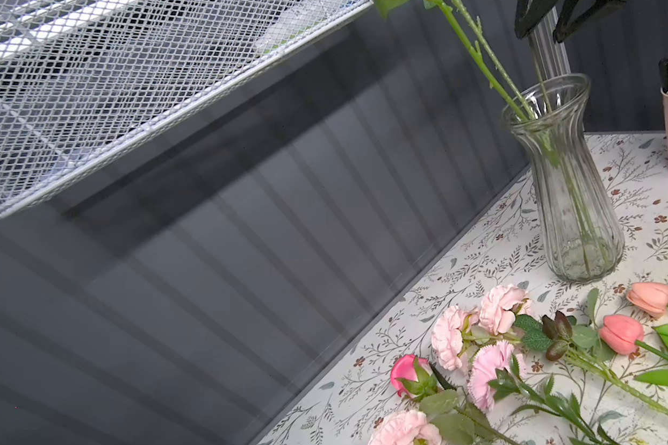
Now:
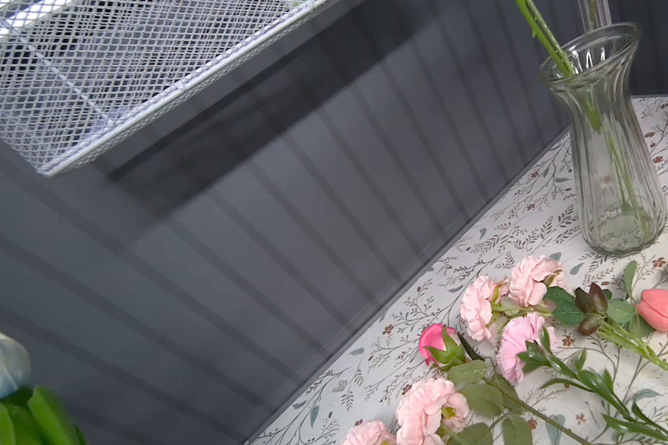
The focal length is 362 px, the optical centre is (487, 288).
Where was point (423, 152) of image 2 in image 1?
[393, 186]
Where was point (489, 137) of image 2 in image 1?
[458, 170]
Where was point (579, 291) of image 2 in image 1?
[545, 318]
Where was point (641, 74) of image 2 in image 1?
[598, 113]
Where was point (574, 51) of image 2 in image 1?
[532, 97]
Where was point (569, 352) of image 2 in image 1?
[538, 378]
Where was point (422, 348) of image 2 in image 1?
[394, 380]
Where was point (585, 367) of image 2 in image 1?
[553, 392]
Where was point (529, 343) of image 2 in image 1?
[498, 370]
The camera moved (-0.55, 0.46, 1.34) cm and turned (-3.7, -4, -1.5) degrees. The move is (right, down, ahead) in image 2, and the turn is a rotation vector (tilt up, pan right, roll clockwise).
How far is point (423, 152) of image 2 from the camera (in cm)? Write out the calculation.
In image 1: (393, 186)
Lens distortion: small, but non-square pixels can throw off triangulation
Estimated depth ≈ 59.7 cm
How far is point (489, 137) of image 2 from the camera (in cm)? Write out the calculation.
In image 1: (458, 170)
Lens distortion: small, but non-square pixels can throw off triangulation
Estimated depth ≈ 66.4 cm
